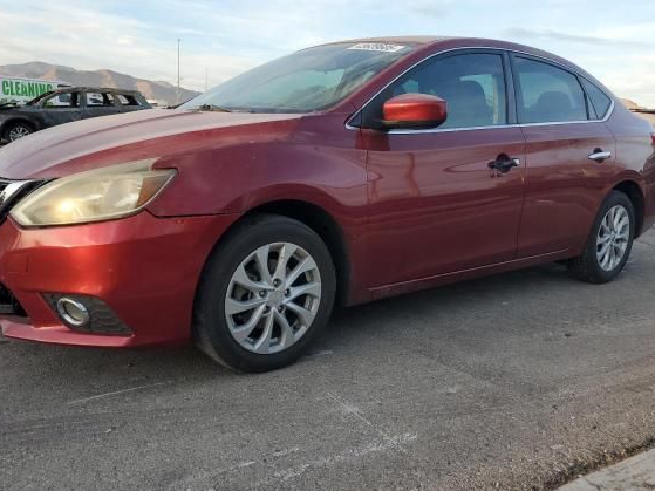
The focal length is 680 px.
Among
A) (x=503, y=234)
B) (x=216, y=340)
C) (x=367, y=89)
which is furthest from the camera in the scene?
(x=503, y=234)

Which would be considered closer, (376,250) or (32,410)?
(32,410)

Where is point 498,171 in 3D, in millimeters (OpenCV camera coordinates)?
(1018, -440, 4058)

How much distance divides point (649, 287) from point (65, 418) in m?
4.35

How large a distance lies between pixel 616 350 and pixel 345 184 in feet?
5.98

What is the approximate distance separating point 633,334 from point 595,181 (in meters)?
1.22

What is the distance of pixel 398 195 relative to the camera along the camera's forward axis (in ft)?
11.7

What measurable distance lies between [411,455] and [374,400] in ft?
1.59

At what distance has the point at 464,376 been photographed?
3.33 meters

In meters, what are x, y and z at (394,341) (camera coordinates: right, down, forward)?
(0.37, 0.53, 3.79)

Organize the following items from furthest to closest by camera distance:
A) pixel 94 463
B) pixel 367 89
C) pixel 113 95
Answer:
pixel 113 95
pixel 367 89
pixel 94 463

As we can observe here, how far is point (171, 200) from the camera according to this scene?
9.22 ft

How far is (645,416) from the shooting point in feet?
9.84

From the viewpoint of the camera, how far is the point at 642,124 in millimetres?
5391

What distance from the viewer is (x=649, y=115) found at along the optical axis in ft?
80.9

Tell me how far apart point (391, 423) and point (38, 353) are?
1.78 metres

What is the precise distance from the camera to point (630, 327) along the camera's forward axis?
424 centimetres

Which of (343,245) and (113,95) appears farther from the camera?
(113,95)

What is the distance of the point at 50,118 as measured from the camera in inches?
657

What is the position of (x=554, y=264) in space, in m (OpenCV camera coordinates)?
(1.95, 0.16, 5.84)

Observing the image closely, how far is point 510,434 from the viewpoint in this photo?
277cm

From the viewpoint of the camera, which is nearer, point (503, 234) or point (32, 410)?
point (32, 410)

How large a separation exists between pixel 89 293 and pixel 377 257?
147cm
